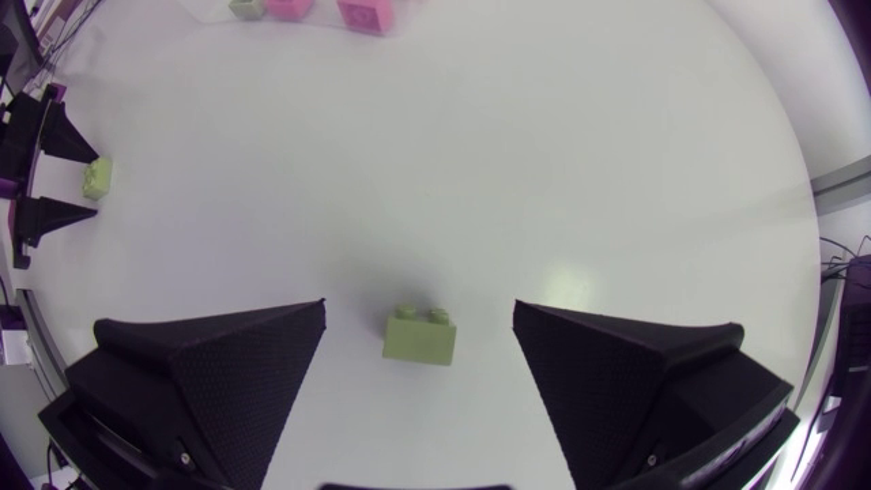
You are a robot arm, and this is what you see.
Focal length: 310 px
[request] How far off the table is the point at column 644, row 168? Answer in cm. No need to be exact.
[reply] ~0 centimetres
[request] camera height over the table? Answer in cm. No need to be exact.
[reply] ~17 centimetres
